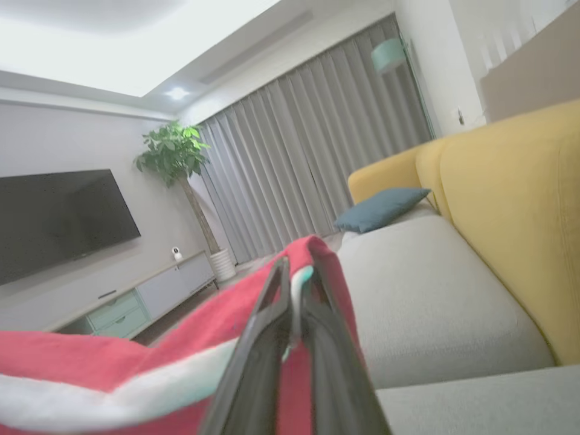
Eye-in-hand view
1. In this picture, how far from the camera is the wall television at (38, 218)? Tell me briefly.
The depth of the wall television at (38, 218) is 2.21 metres.
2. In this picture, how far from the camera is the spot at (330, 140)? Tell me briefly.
The depth of the spot at (330, 140) is 3.76 metres.
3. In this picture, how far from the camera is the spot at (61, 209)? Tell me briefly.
The depth of the spot at (61, 209) is 2.39 metres.
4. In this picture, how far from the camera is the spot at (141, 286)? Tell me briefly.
The depth of the spot at (141, 286) is 2.45 metres.
